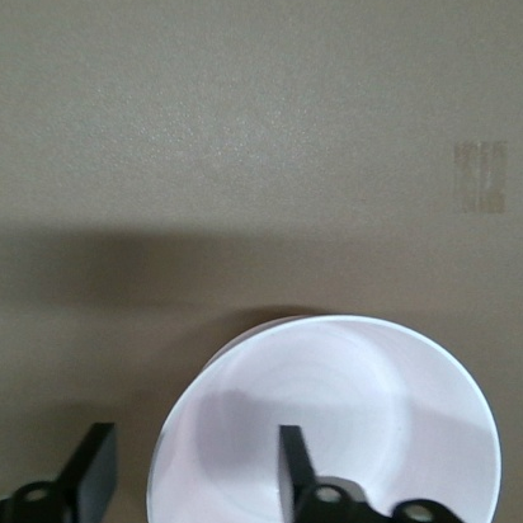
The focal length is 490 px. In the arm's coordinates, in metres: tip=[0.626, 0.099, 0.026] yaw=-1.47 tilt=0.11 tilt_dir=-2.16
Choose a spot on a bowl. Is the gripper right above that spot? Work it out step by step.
Bowl: pixel (375, 410)
Going straight down, the gripper lands at: (194, 405)
Offset right in the picture ≈ 0.076 m
Offset up in the picture ≈ -0.008 m
Picture right, in the arm's axes = (cos(yaw), sin(yaw)) = (cos(-1.47), sin(-1.47)) = (0.101, -0.995)
Picture up, in the arm's axes = (-sin(yaw), cos(yaw)) = (0.995, 0.101)
Move = offset right · picture right + offset up · picture up = 0.076 · (0.101, -0.995) + (-0.008) · (0.995, 0.101) = (0.000, -0.076) m
Target = tip + move = (0.626, 0.099) + (0.000, -0.076) = (0.626, 0.023) m
Length of the move = √(0.000² + (-0.076)²) = 0.076 m
Lined up (within 0.02 m)? 0.076 ≥ 0.02, so no
